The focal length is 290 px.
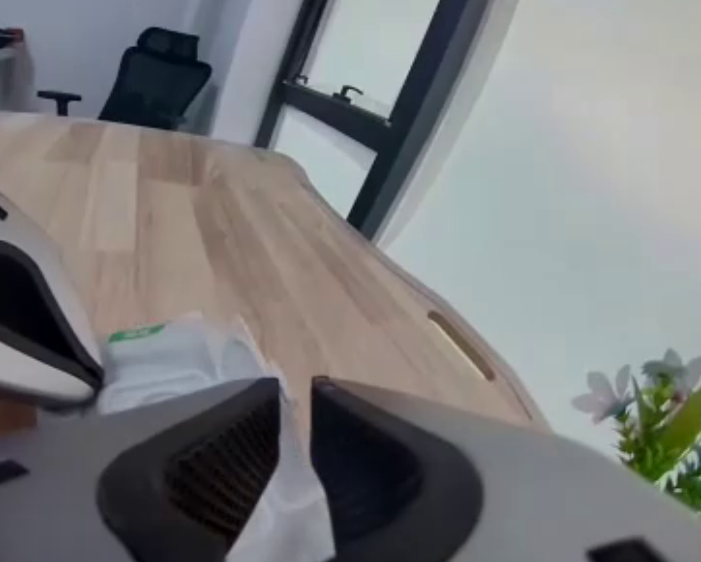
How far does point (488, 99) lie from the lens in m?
0.67

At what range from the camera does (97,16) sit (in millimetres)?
1007

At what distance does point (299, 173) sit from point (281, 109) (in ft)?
3.12

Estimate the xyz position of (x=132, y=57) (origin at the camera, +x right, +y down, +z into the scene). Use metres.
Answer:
(-1.102, -1.153, 0.983)

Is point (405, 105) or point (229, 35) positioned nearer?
point (405, 105)

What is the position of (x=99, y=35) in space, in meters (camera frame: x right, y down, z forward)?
(-1.652, -1.643, 1.104)

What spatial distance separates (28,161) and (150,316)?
0.35m

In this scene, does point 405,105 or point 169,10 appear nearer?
point 405,105

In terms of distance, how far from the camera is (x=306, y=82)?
1.25 m

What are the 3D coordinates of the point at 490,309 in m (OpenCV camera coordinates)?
(0.356, 0.076, 0.737)

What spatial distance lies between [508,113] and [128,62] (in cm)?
173.2

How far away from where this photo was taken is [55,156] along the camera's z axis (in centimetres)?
28.5

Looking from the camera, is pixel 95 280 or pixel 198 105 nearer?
pixel 95 280

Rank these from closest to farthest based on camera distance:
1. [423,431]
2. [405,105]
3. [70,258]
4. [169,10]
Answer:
1. [423,431]
2. [70,258]
3. [405,105]
4. [169,10]

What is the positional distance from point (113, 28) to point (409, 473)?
2578 millimetres

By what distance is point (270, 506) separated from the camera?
12.3 centimetres

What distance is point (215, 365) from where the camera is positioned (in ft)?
0.53

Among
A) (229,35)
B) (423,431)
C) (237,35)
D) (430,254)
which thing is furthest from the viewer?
(229,35)

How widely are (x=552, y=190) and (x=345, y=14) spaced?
1.14 m

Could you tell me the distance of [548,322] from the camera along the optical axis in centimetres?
63.4

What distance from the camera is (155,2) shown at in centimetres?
117.7

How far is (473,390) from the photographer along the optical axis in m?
0.33

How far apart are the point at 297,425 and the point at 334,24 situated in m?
1.54
